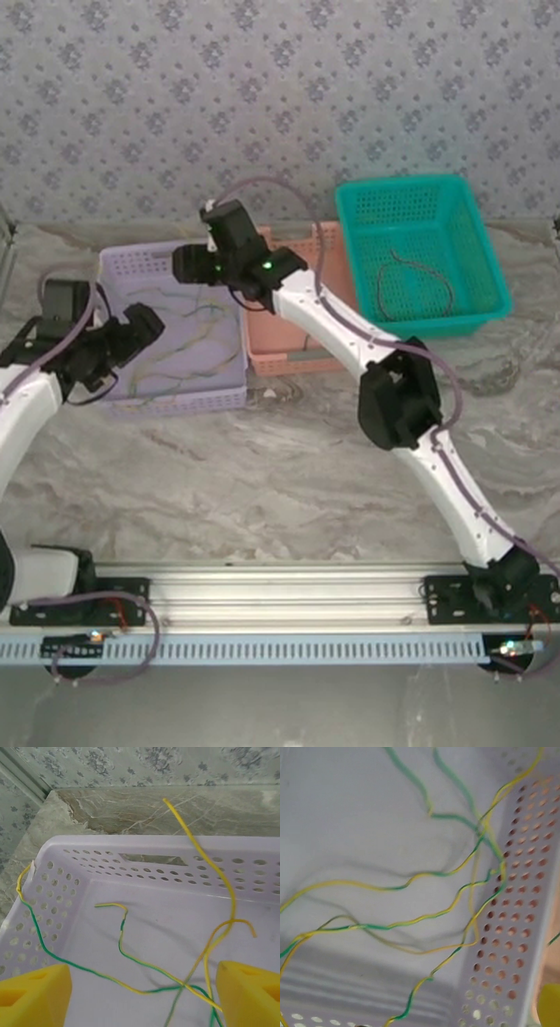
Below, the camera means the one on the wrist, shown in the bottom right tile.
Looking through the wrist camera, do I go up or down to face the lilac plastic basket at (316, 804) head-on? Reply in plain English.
Up, toward the lilac plastic basket at (316, 804).
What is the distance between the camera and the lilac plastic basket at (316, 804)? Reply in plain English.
Looks like 21.8 centimeters.
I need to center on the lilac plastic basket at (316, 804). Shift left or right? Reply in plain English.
Left!
